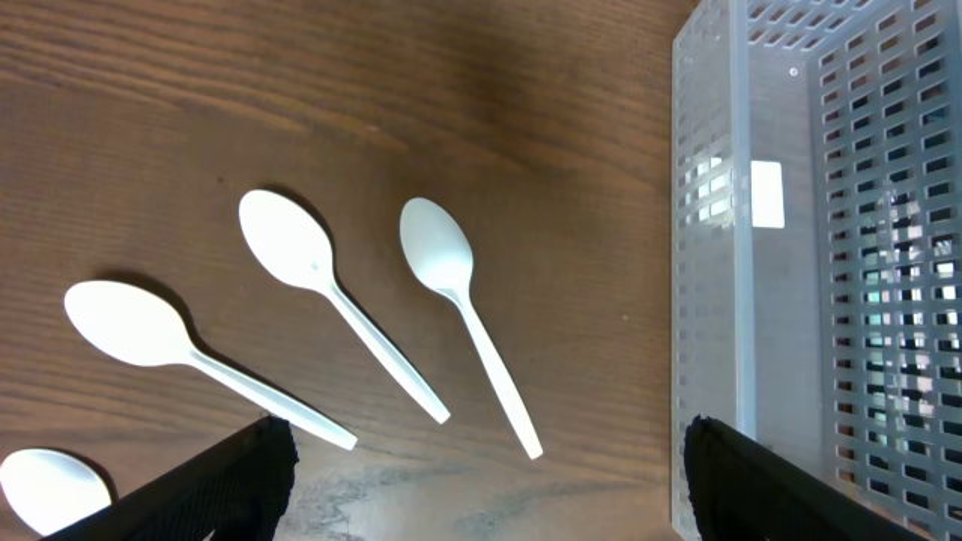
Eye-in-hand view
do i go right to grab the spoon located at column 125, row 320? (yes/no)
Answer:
no
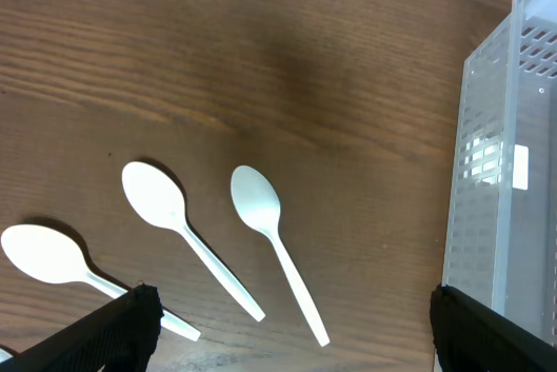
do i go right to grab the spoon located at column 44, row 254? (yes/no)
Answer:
no
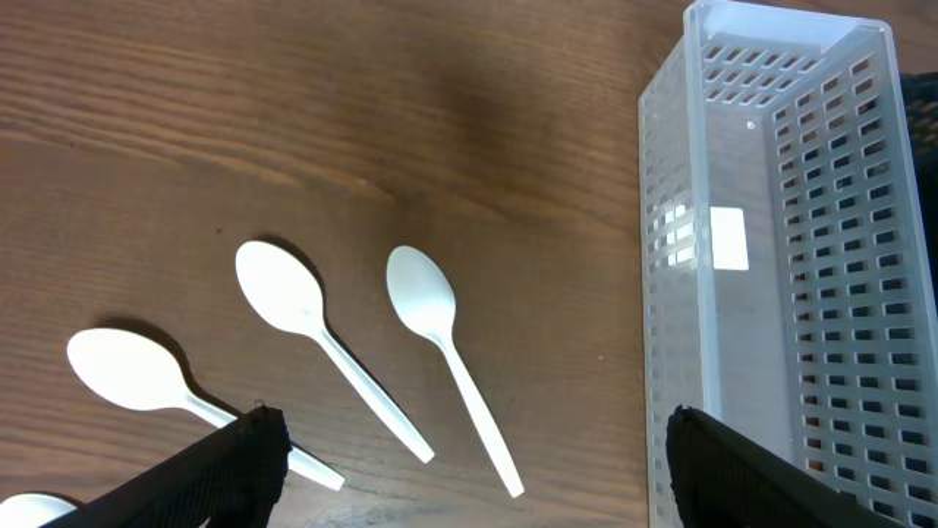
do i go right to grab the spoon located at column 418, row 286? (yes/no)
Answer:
no
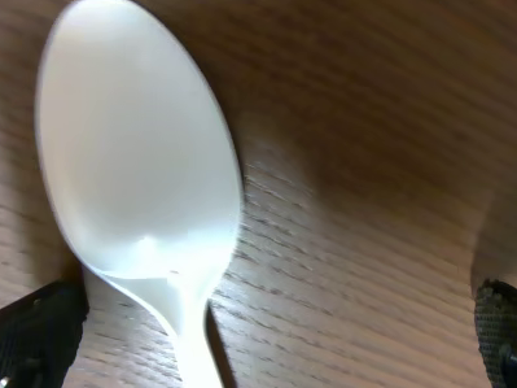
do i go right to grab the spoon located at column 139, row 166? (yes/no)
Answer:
no
